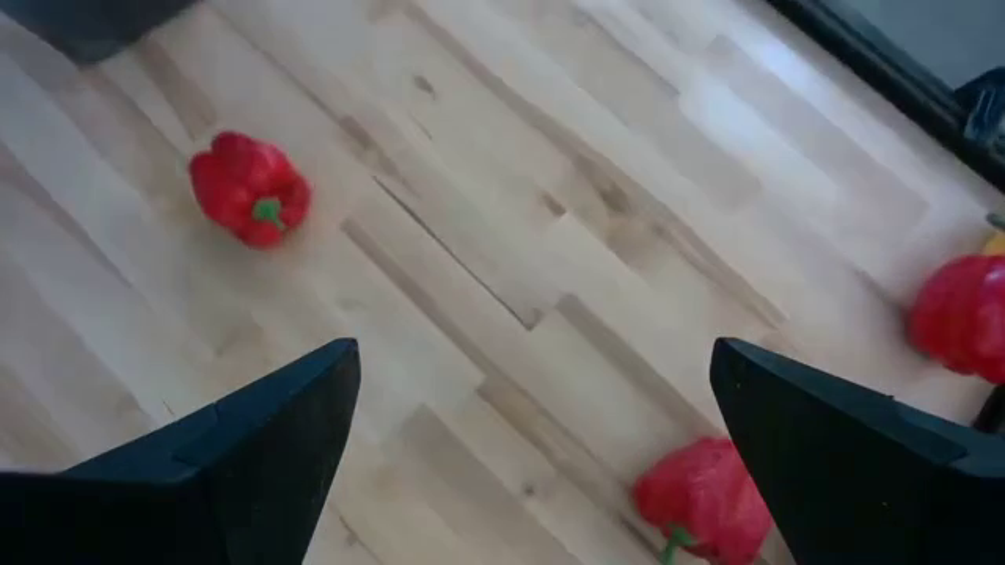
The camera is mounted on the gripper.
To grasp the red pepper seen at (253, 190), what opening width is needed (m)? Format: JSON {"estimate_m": 0.07}
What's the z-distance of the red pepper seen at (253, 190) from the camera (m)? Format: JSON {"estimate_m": 0.32}
